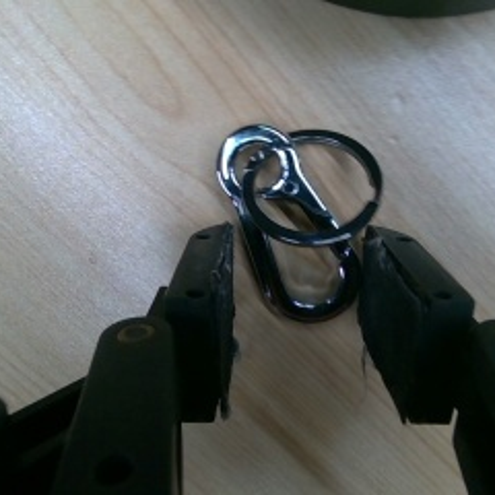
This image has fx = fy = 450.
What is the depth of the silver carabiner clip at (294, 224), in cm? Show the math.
Real size: about 4.4 cm
Endpoints: (288, 315), (302, 132)
Size in the image = sqrt((302 - 288)^2 + (315 - 132)^2) = 184 px
Depth = focal length * real size / size in the image = 450 * 4.4 / 184 = 10.8 cm
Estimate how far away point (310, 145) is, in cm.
10.5
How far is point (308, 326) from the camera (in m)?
0.11
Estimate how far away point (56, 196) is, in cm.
10.7
